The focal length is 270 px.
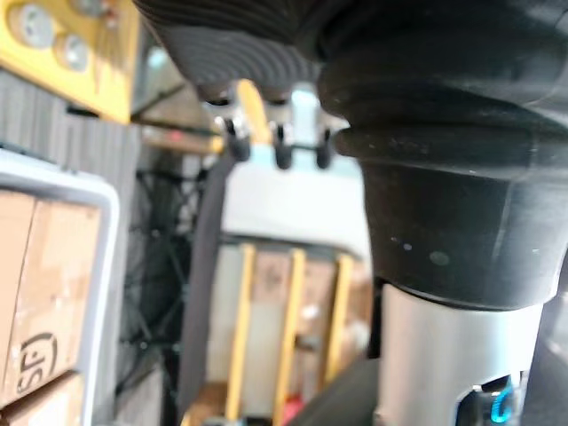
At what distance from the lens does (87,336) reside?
0.419m

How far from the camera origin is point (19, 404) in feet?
1.044

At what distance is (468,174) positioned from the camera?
61 millimetres

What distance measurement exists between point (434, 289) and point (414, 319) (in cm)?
1.3

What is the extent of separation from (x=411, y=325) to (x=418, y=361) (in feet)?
0.043

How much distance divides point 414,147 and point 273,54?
52mm

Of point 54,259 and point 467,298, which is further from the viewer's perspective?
point 54,259

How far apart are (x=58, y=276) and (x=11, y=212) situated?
0.109 metres

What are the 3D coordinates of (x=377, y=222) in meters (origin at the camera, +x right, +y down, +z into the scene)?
(0.026, 0.000, 0.083)

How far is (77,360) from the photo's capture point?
404 mm

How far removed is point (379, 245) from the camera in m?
0.086

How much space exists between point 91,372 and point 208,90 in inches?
21.09

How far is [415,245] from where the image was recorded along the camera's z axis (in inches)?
3.00

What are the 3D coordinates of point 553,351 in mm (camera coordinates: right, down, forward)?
(117, 60, 121)

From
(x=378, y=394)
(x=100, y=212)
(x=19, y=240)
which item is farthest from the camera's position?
(x=100, y=212)

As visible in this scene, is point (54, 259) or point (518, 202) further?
point (54, 259)

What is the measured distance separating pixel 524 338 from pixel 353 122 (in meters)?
0.079

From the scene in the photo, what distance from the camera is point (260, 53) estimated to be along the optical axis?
0.082 metres

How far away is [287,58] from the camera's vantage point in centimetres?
8.2

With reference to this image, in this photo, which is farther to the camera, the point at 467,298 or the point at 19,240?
the point at 19,240

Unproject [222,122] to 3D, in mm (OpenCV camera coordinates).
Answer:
(-38, -52, 141)

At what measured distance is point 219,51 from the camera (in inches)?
3.26

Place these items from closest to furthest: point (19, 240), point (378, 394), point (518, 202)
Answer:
point (518, 202) → point (378, 394) → point (19, 240)
